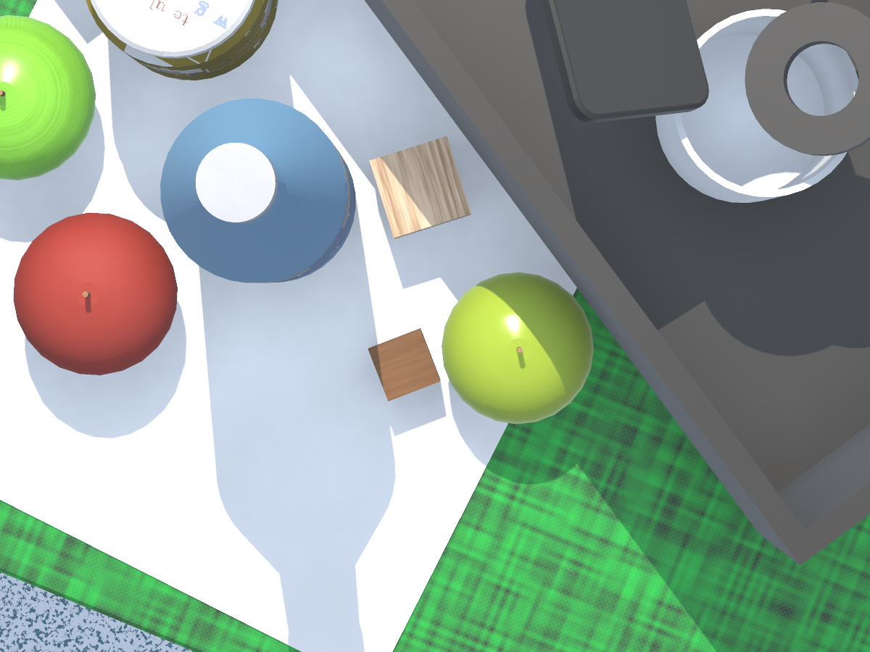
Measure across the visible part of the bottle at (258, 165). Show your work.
Real span ≈ 7.5 cm
Endpoints: (258, 98), (258, 282)
Span in pixels = 282 − 98 = 184 px
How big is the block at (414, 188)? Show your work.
Real span ≈ 3.7 cm
Endpoints: (381, 199), (459, 175)
Span in pixels = √((459 − 381)² + (199 − 175)²) = 82 px
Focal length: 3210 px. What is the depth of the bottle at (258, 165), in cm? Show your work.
Distance = focal length × real span / span in pixels = 3210 × 7.5 / 184 = 130.8 cm
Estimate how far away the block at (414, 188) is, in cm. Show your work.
Distance = focal length × real span / span in pixels = 3210 × 3.7 / 82 = 144.8 cm
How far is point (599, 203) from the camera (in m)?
1.503
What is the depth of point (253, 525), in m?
1.508
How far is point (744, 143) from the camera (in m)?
1.499
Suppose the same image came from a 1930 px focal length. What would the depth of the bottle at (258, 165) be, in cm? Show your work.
Distance = focal length × real span / span in pixels = 1930 × 7.5 / 184 = 78.7 cm
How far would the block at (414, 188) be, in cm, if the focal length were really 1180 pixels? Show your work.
Distance = focal length × real span / span in pixels = 1180 × 3.7 / 82 = 53.2 cm
